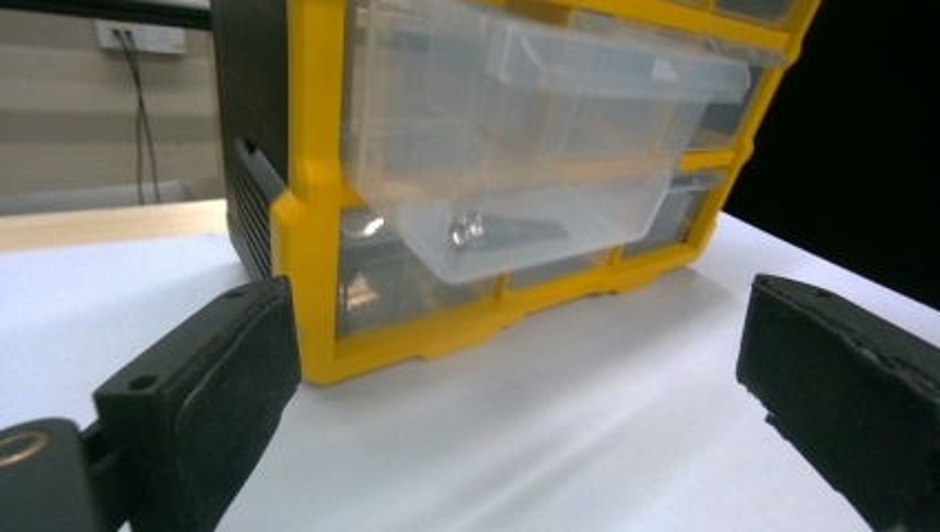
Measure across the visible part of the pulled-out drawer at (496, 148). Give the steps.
Real size ~ 13.7 cm
Edge pixels: (345, 124), (673, 177)
Size in pixels = sqrt((673 - 345)**2 + (177 - 124)**2) = 332 px
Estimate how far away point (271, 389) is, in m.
0.082
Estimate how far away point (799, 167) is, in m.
1.000
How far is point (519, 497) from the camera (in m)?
0.227
